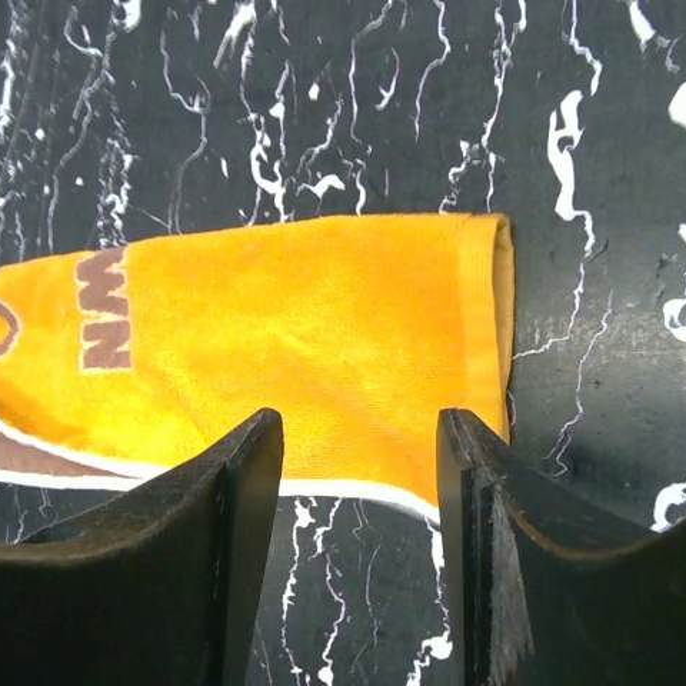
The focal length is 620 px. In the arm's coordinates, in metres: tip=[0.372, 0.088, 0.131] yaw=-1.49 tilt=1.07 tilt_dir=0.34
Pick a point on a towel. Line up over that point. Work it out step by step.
Towel: at (52, 372)
Spot straight below the gripper: (482, 426)
Gap right in the image ~ -0.236 m
Gap up in the image ~ 0.030 m
Image right, in the arm's axes = (cos(yaw), sin(yaw)) = (cos(-1.49), sin(-1.49)) = (0.081, -0.997)
Image up, in the arm's axes = (-sin(yaw), cos(yaw)) = (0.997, 0.081)
Move = gap right * image right + gap up * image up = -0.236 * (0.081, -0.997) + 0.030 * (0.997, 0.081) = (0.011, 0.238) m
Goal = tip + move = (0.372, 0.088) + (0.011, 0.238) = (0.383, 0.326) m
Distance to move = sqrt(0.011**2 + 0.238**2) = 0.238 m
Lined up to begin with (within 0.02 m)? 0.238 >= 0.02, so no
